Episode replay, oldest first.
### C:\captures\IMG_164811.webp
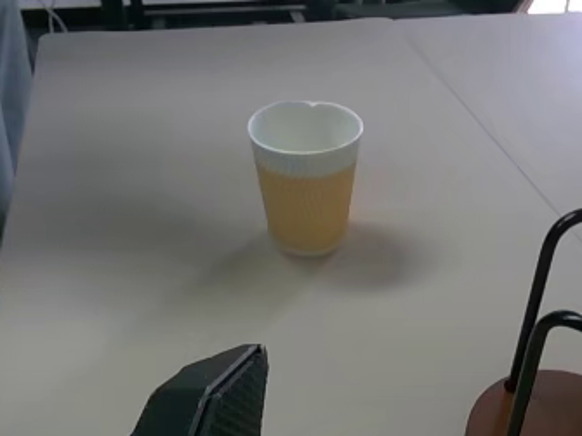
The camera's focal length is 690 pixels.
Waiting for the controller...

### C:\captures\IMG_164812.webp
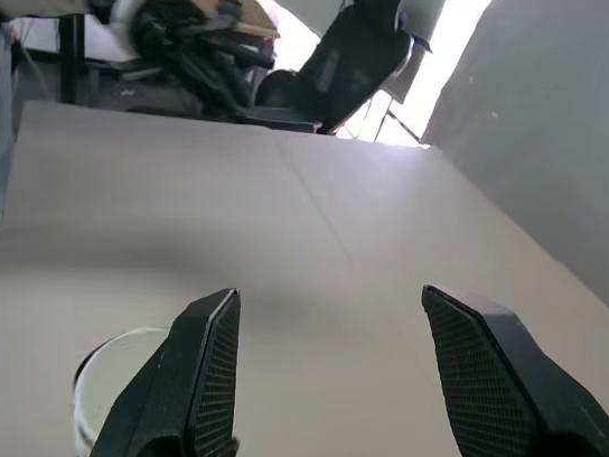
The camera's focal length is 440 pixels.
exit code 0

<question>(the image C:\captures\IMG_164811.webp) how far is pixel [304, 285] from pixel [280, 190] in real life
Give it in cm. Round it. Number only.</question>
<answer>6</answer>
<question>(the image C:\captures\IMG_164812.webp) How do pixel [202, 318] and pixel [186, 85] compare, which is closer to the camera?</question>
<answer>pixel [202, 318]</answer>
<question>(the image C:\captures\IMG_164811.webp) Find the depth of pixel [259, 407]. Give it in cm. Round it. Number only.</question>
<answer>10</answer>
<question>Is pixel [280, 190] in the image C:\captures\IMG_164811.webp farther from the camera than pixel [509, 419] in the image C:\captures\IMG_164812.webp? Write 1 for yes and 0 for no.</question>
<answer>1</answer>
